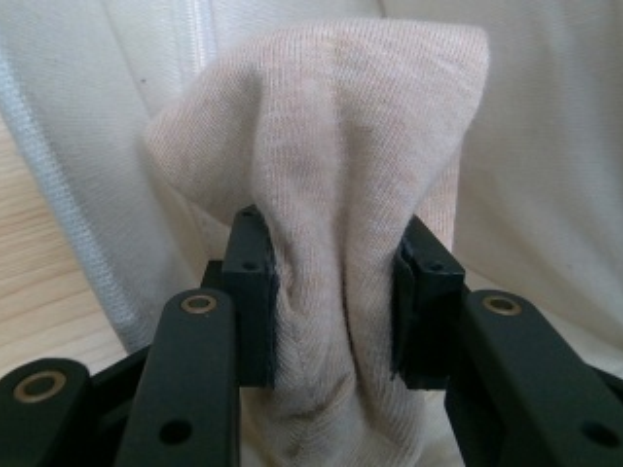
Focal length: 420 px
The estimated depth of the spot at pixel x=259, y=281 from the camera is 8 cm.
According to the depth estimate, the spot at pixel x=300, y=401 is 9 cm from the camera.
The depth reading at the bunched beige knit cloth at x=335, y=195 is 9 cm.
